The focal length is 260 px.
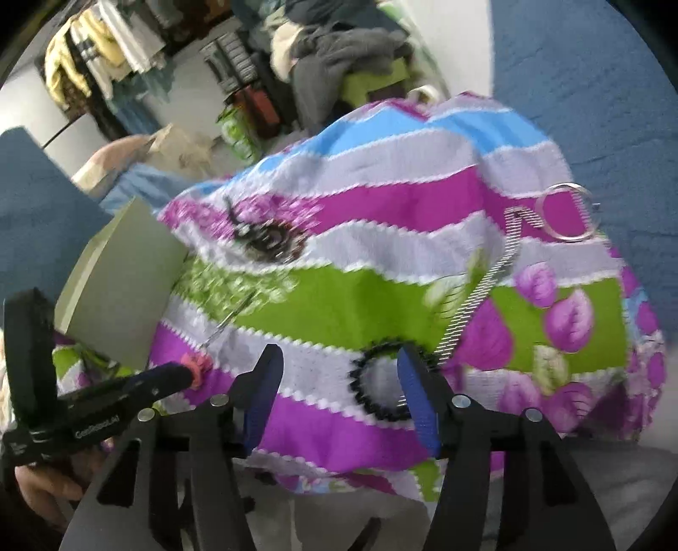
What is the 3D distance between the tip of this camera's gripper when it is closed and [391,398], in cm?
4.6

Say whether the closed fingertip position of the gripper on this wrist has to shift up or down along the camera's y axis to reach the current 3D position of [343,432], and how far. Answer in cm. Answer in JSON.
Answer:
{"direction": "down", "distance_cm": 5.6}

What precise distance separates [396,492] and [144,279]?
0.368 metres

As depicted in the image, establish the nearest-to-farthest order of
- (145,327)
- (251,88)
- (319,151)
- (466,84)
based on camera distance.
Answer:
(145,327)
(319,151)
(466,84)
(251,88)

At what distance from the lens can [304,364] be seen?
0.174m

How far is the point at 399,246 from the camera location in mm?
202

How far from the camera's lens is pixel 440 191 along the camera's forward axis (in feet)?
0.700

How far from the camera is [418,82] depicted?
566 millimetres

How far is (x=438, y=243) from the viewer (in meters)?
0.195

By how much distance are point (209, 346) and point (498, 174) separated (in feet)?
1.024

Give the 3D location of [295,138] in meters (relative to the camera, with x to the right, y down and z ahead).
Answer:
(-0.249, -0.884, 1.409)

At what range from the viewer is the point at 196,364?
19.0cm

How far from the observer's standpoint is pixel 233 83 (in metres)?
1.148

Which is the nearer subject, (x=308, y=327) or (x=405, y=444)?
(x=405, y=444)

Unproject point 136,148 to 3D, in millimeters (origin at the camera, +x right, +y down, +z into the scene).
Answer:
(-533, -358, 473)

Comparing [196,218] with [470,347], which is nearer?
[470,347]

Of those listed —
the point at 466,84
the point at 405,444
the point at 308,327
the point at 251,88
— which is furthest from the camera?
the point at 251,88

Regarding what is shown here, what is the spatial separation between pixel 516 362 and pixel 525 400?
2.4 cm

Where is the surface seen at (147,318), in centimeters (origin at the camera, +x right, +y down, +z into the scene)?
(-21.8, 4.2, 24.1)

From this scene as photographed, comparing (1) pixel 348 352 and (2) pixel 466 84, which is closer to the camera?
(1) pixel 348 352

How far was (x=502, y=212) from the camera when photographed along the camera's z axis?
18.2 centimetres

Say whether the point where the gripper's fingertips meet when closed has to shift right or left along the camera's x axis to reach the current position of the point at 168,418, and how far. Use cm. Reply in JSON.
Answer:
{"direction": "left", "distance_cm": 5.3}

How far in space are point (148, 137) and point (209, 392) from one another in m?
0.739

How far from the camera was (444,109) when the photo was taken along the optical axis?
0.241 metres

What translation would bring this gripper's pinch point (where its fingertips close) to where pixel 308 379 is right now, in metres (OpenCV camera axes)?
(-0.020, 0.029, 0.038)

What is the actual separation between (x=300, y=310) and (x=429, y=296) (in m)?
0.097

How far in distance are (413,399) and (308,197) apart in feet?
0.794
